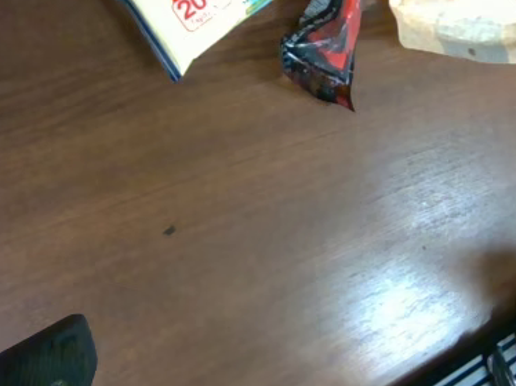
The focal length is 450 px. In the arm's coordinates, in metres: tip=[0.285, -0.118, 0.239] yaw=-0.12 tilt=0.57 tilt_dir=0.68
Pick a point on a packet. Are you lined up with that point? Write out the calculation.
Packet: at (473, 19)
Spot straight below the gripper: (173, 203)
Error right in the picture ≈ 0.246 m
Error up in the picture ≈ 0.155 m
Picture right, in the arm's axes = (cos(yaw), sin(yaw)) = (cos(-0.12), sin(-0.12)) = (0.993, -0.120)
Picture up, in the arm's axes = (-sin(yaw), cos(yaw)) = (0.120, 0.993)
Move = error right × picture right + error up × picture up = 0.246 × (0.993, -0.120) + 0.155 × (0.120, 0.993) = (0.263, 0.124) m
Goal = tip + move = (0.285, -0.118) + (0.263, 0.124) = (0.548, 0.006) m
Distance to move = √(0.263² + 0.124²) = 0.291 m
Lined up (within 0.02 m)? 0.291 ≥ 0.02, so no
